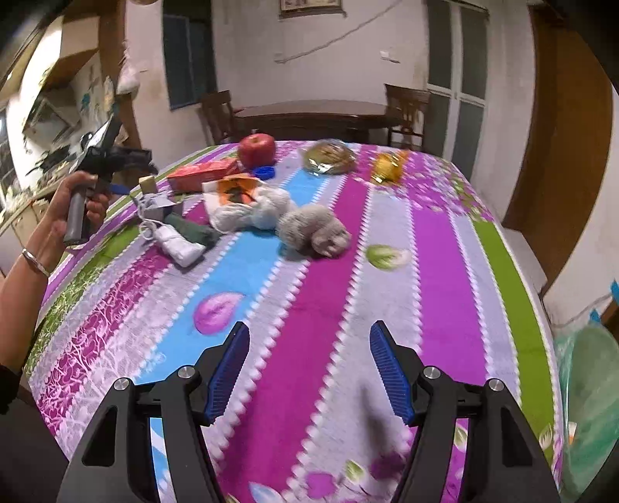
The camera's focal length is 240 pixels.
**Question:** Camera-to-red apple located at (x=257, y=149) range?
**Answer:** 39.9 cm

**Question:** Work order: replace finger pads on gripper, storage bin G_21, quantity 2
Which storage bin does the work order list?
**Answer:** G_21

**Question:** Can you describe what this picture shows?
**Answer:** A black two-fingered gripper with blue pads faces a table with a colourful striped cover, holding an apple, bundled socks and packets, while a person's hand holds a device at the left.

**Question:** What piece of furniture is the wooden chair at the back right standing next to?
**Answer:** A dark round wooden table

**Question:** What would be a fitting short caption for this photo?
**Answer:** Gripper facing a colourful striped table

**Question:** Am I right that the torn orange wrapper located at (x=235, y=190) is closer to the camera than the yellow wrapper located at (x=389, y=166), or not? True or false?
**Answer:** true

